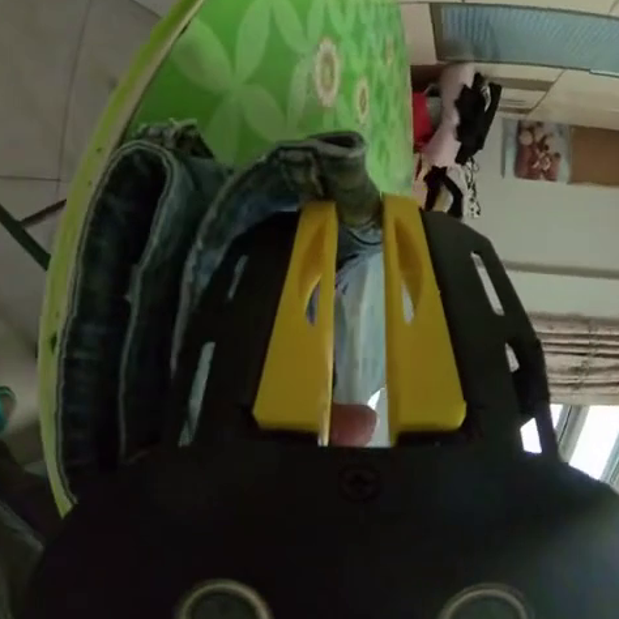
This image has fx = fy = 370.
What distance is point (602, 94) from the camera at? Answer in a sentence. Its depth is about 1.11 m.
distance camera point (600, 112)
Answer in a sentence. The depth is 1.37 m.
how far is it point (610, 162) to point (589, 281)
Tell me briefly. ~0.86 m
which one is more distant point (504, 38) or point (556, 321)
Answer in a sentence. I'd go with point (556, 321).
Point (597, 128) is how far from the camera? Tell me briefly. 1.81 m, roughly.
Are the camera and point (589, 281) separated by more than 4 m? Reply YES or NO. NO
What's the camera depth reading for point (610, 162)? Answer in a sentence. The camera is 1.86 m from point (610, 162).
Roughly how far is point (556, 321) from point (602, 94) in the actual scene? Tell me briefly. roughly 1.50 m
